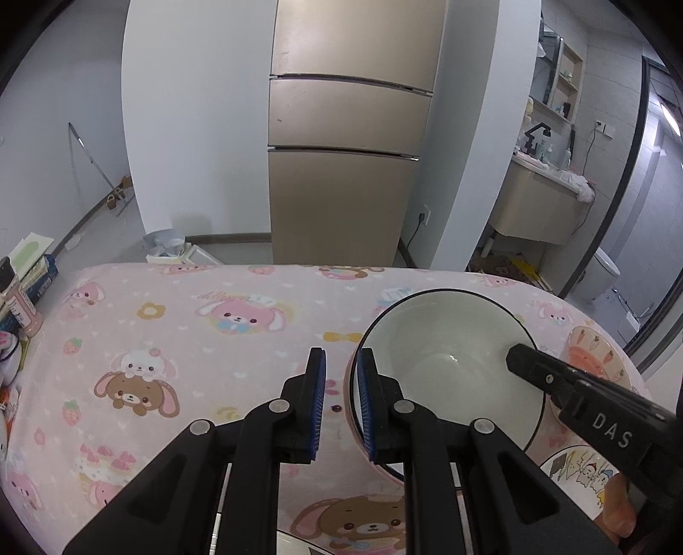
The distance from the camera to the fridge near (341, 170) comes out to eighty-two centimetres.
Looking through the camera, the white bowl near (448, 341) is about sixteen centimetres away.
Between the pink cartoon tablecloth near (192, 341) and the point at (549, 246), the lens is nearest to the pink cartoon tablecloth near (192, 341).
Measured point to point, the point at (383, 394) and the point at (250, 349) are sixteen centimetres apart.
